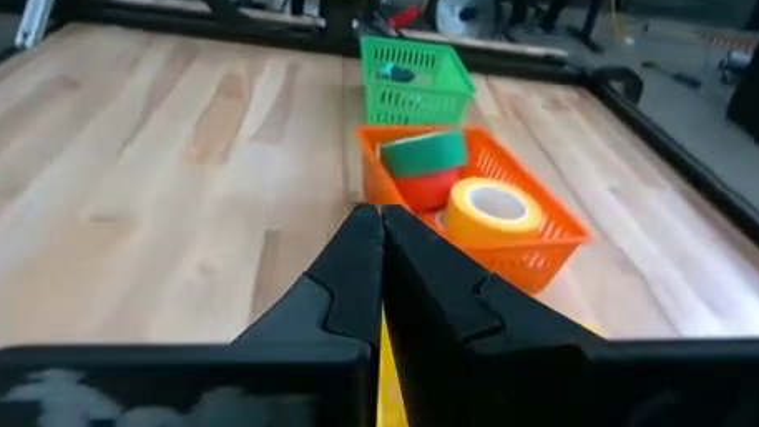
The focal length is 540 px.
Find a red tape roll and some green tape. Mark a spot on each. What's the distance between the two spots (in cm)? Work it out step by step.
Red tape roll: at (426, 188), depth: about 38.3 cm
Green tape: at (429, 153), depth: about 38.3 cm
Difference in the image plane: about 2.5 cm
Depth difference = 38.3 - 38.3 = 0.0 cm
Straight-line distance = sqrt(difference in the image plane^2 + depth difference^2) = sqrt(2.5^2 + 0.0^2) = 2.5 cm
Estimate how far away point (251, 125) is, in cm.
52.3
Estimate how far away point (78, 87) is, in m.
0.549
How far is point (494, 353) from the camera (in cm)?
5.7
